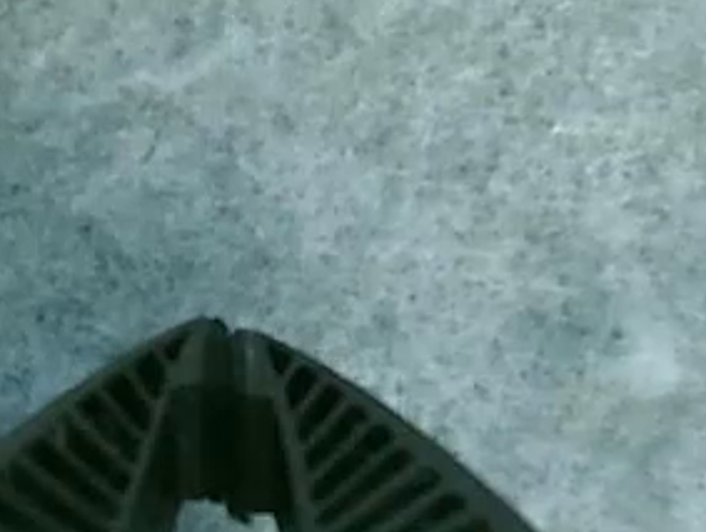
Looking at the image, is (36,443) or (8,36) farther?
(8,36)

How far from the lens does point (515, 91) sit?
0.148 metres

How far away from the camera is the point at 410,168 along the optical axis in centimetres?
14.6

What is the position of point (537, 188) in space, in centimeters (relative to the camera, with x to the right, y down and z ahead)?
(2.4, -1.0, 14.7)

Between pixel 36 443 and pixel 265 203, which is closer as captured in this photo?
pixel 36 443

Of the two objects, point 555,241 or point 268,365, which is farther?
point 555,241

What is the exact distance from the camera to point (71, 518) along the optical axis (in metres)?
0.098

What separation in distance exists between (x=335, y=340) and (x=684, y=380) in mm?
44

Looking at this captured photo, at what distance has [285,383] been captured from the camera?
4.55 inches

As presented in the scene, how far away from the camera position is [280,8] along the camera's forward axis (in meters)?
0.147

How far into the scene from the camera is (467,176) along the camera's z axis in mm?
146

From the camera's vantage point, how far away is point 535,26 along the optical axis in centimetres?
14.9

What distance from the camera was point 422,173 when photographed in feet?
0.479

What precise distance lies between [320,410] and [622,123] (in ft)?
0.202

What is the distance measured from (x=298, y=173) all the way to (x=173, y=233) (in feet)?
0.058

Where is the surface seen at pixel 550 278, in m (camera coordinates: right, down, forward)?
(0.025, 0.001, 0.146)

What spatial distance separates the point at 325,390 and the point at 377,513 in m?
0.018

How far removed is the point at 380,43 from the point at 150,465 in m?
0.067

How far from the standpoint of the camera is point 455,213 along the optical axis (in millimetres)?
146

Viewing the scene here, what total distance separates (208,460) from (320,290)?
3.3cm

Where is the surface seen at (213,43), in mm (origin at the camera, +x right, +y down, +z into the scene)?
(-18, -29, 146)
